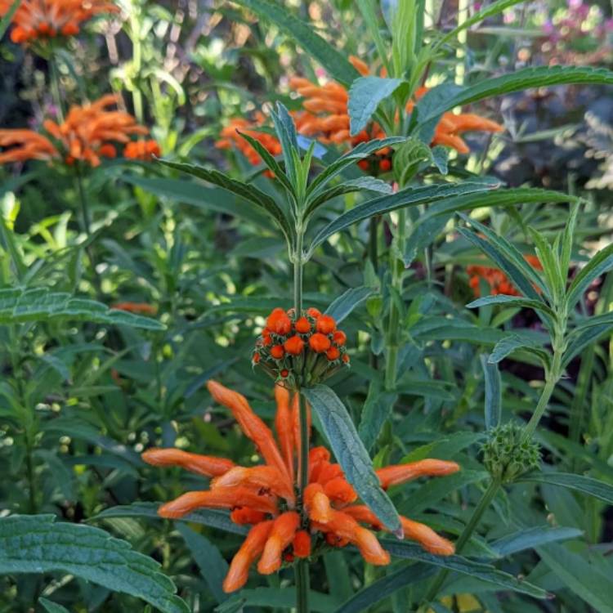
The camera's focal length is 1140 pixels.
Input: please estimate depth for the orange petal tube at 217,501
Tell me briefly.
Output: The depth is 16.5 in.
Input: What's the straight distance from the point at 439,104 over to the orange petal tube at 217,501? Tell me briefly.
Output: That's roughly 7.6 in.
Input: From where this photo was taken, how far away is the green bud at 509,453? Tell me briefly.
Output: 16.3 in or so.
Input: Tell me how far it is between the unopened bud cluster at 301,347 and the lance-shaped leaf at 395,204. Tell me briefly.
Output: Best guess: 2.3 in.
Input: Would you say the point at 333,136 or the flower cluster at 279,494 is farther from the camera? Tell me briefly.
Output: Probably the point at 333,136.
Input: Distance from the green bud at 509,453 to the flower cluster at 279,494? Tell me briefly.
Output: About 3.4 in.
